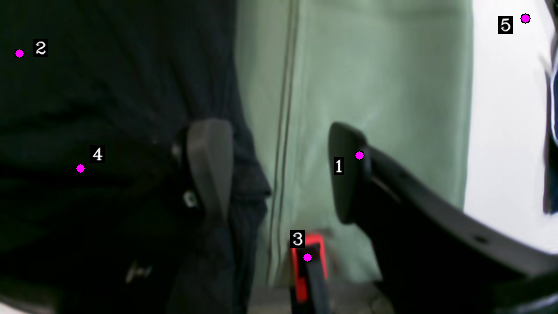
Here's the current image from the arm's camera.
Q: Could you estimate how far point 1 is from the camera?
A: ~82 mm
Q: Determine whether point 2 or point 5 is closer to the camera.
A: point 2
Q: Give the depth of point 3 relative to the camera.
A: ~196 mm
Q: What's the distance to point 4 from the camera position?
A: ~183 mm
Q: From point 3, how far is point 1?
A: ~141 mm
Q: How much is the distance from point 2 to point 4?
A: ~98 mm
